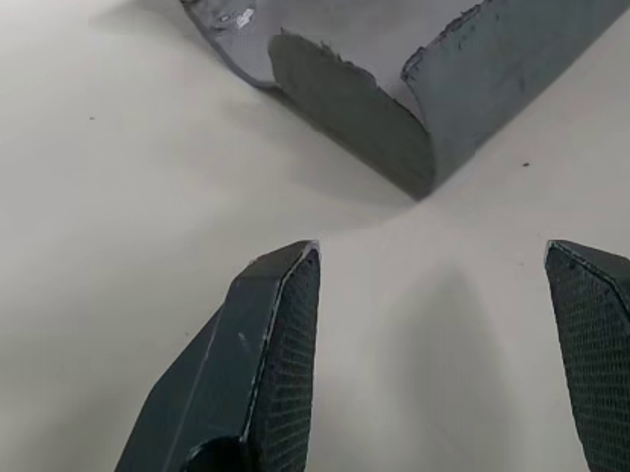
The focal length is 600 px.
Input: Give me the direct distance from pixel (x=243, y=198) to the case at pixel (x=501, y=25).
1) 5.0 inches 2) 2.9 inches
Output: 2) 2.9 inches
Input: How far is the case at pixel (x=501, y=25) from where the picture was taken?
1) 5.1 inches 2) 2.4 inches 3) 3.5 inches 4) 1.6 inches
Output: 1) 5.1 inches
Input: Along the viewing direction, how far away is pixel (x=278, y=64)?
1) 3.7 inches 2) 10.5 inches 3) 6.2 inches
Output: 3) 6.2 inches
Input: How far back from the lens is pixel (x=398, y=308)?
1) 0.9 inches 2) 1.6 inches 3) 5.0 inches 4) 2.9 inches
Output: 3) 5.0 inches
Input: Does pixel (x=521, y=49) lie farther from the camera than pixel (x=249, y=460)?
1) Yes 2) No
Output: 1) Yes
